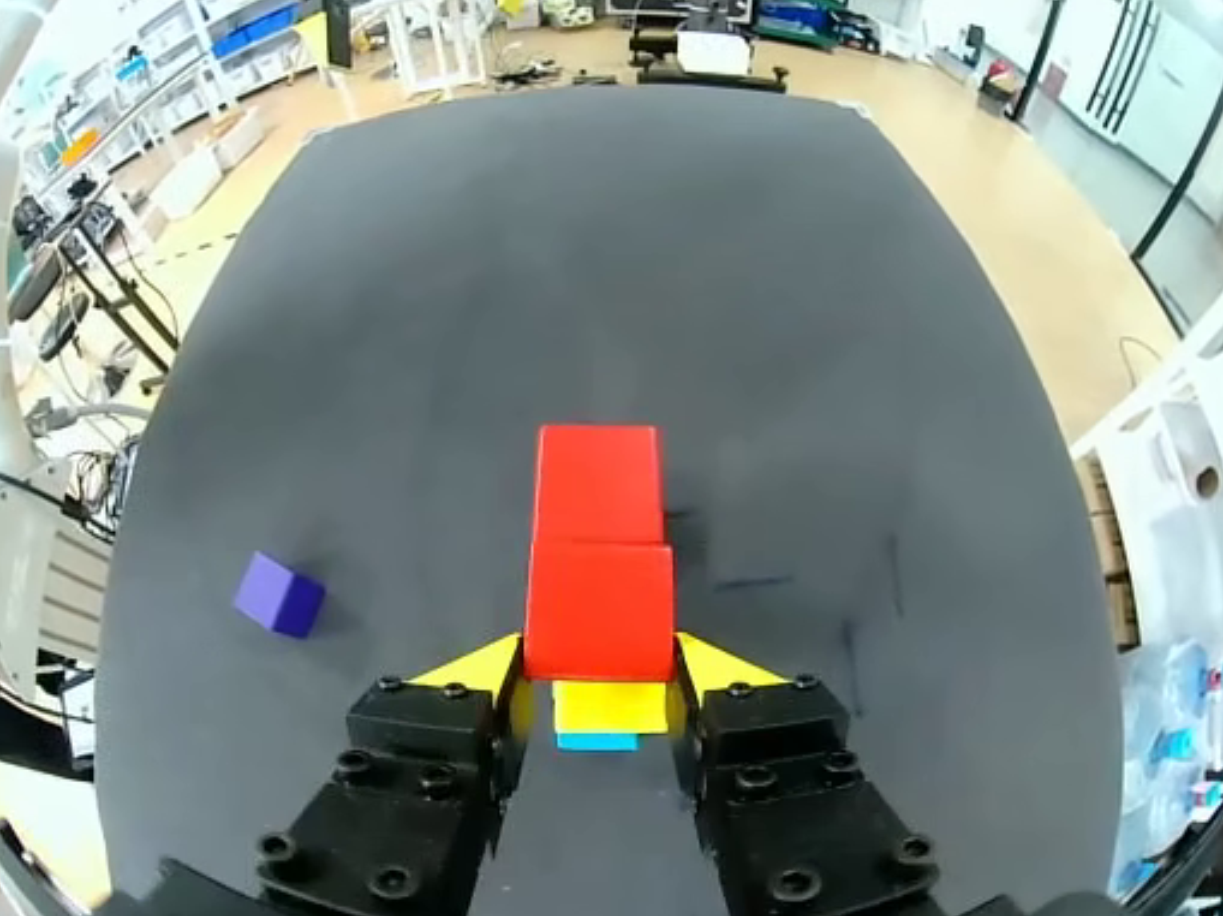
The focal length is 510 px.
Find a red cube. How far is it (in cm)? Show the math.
Location: (597, 599)
Edge pixels: (527, 609), (672, 614)
Size in the image = √((672 − 527)² + (614 − 609)²) = 145 px
Physical size ≈ 2.9 cm
Distance = focal length × physical size / size in the image = 510 × 2.9 / 145 = 10.2 cm
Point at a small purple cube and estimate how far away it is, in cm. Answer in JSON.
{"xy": [282, 599], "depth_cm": 18.7}
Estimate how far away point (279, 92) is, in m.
2.584
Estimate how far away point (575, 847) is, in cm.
16.9
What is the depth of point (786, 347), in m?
0.285
